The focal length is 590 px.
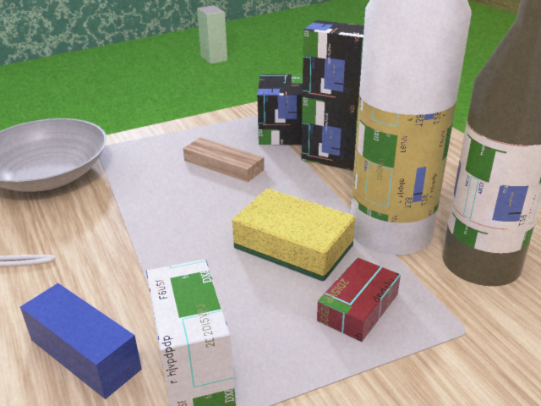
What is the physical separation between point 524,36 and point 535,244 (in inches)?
9.67

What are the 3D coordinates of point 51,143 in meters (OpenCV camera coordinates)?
(-0.295, -0.080, 0.786)

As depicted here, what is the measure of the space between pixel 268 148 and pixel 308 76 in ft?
0.427

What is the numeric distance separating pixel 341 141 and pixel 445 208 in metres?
0.148

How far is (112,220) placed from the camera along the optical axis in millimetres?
659

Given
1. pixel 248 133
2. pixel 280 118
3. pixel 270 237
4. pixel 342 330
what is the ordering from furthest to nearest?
pixel 248 133 > pixel 280 118 > pixel 270 237 > pixel 342 330

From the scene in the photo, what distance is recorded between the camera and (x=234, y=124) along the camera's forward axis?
85.2 centimetres

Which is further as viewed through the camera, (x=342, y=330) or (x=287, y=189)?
(x=287, y=189)

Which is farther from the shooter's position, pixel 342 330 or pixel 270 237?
pixel 270 237

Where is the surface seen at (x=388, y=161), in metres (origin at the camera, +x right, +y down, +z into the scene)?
(0.108, -0.038, 0.543)

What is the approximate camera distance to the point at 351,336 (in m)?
0.504

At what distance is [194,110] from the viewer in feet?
9.629

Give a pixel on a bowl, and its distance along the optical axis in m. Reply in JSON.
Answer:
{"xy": [39, 154], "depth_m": 0.777}

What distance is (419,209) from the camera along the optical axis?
569mm

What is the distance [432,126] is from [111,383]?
34.4 cm

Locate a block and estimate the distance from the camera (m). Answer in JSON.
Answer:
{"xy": [224, 159], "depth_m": 0.730}

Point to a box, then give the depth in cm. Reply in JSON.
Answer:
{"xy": [358, 299], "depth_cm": 50.8}

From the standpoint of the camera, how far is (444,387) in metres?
0.462

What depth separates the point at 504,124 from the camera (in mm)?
473

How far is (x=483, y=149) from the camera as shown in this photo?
49.5 centimetres
